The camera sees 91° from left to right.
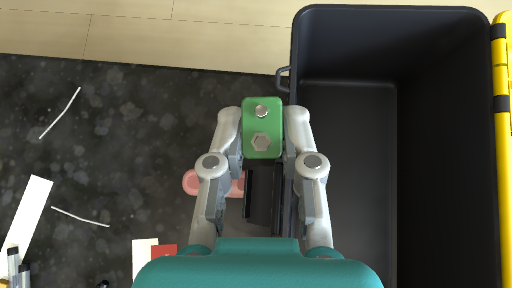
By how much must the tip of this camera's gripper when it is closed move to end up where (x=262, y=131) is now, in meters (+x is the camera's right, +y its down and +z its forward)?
(-0.001, 0.000, -0.013)

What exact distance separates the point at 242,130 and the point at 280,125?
0.016m

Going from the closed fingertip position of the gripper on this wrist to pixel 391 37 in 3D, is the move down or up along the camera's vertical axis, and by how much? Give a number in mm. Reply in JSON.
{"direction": "up", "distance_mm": 82}

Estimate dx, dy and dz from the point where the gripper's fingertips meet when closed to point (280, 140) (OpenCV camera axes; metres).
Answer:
(0.007, 0.004, -0.013)

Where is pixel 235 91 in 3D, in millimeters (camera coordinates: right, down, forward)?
(-24, -61, 293)

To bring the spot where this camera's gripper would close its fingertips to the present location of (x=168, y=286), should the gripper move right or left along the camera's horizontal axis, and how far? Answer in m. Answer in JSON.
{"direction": "left", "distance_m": 0.022}

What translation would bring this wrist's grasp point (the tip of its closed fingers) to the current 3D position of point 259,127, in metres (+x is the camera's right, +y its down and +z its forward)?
(-0.002, -0.002, -0.013)

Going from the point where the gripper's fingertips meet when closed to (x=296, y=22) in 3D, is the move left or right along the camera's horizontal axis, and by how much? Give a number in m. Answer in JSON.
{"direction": "right", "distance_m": 0.026}

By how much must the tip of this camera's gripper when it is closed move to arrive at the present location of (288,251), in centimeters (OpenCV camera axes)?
(0.5, 3.2, -5.8)

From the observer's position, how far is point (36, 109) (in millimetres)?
307

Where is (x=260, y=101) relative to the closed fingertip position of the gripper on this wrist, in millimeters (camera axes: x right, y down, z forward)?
(-1, -13, -12)

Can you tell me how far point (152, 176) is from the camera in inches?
11.30

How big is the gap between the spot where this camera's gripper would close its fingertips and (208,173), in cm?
3.8

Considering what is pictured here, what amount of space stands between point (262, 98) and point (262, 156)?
0.025 meters

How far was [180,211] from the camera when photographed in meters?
0.280

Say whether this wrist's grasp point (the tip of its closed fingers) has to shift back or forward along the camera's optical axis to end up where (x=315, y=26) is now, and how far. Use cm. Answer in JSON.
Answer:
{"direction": "forward", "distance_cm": 8.2}

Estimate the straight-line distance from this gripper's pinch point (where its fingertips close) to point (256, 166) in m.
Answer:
0.095

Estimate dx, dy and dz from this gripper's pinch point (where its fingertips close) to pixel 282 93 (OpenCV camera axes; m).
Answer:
(0.027, -0.052, 0.168)

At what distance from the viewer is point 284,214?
0.548ft

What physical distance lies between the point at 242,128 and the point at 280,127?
0.016 m
